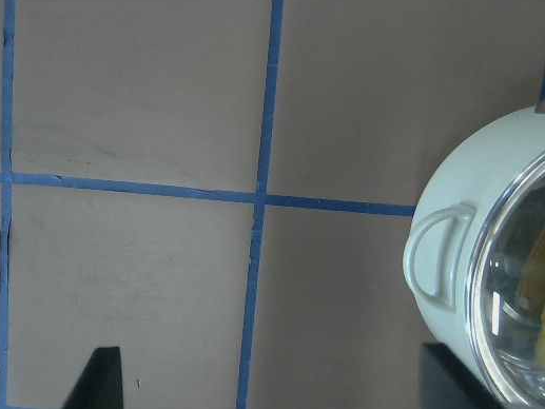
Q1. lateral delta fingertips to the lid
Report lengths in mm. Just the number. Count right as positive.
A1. 222

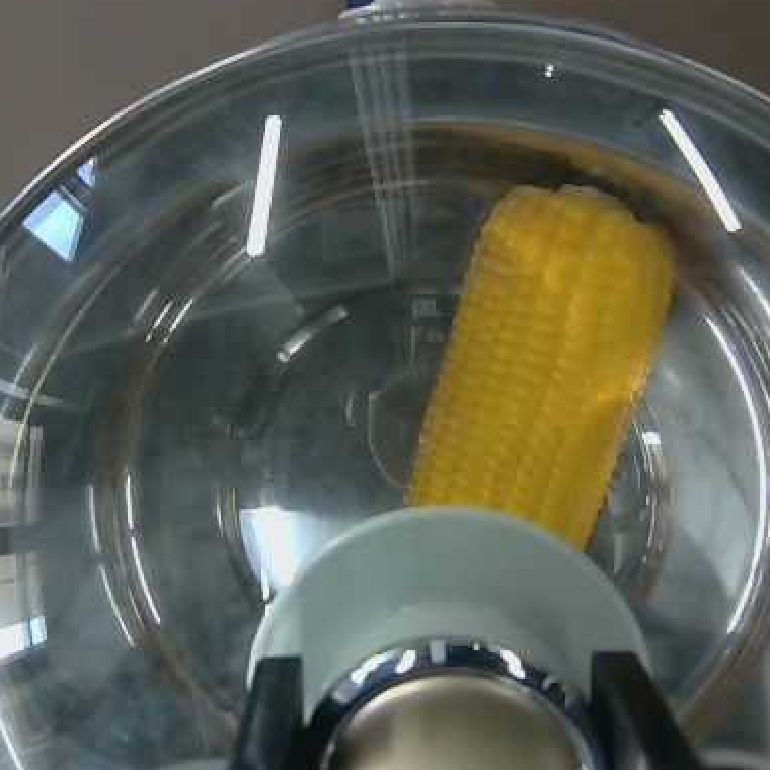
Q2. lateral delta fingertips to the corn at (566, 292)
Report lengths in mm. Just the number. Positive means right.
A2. 32

